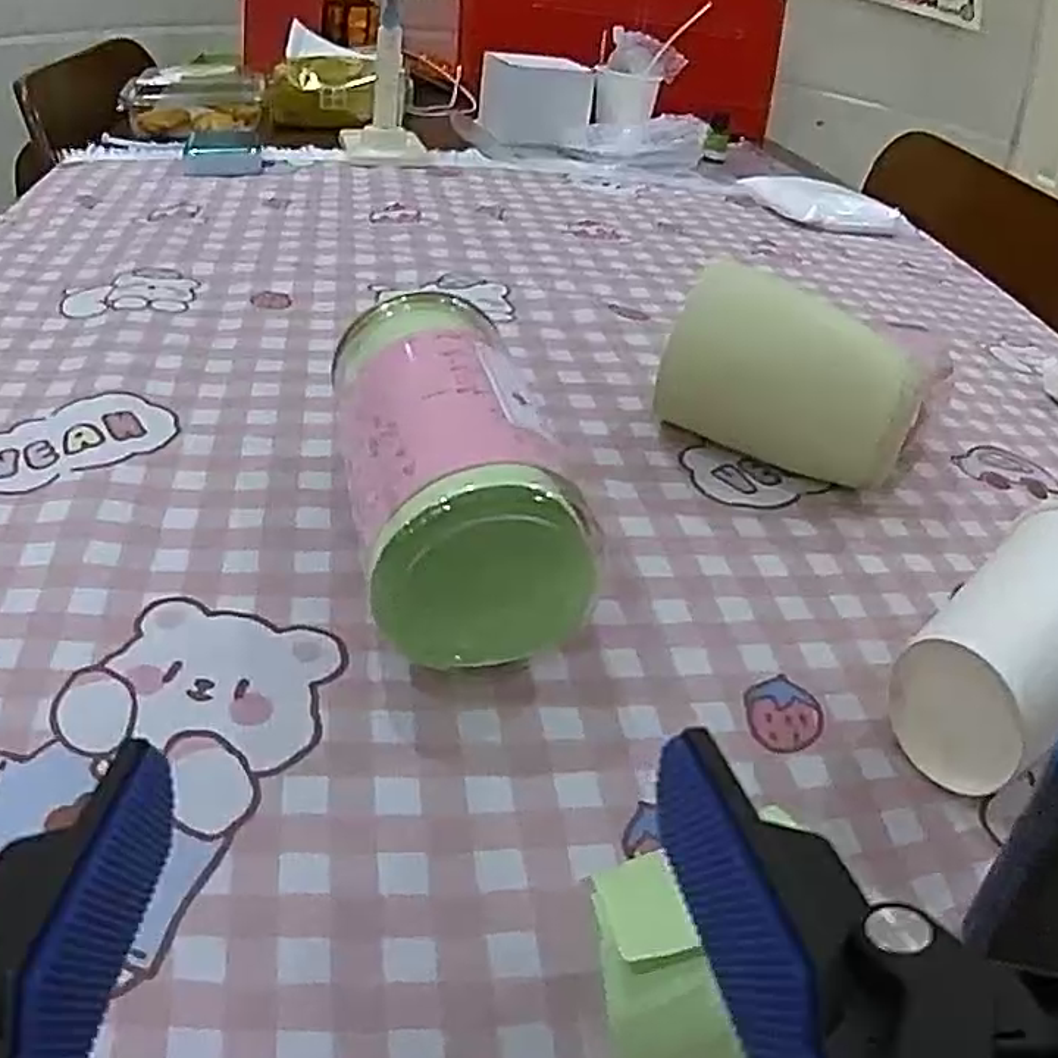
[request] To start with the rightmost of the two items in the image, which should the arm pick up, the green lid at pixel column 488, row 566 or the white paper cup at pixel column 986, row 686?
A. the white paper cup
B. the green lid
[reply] A. the white paper cup
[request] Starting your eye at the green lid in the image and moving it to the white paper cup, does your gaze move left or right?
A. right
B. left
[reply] A. right
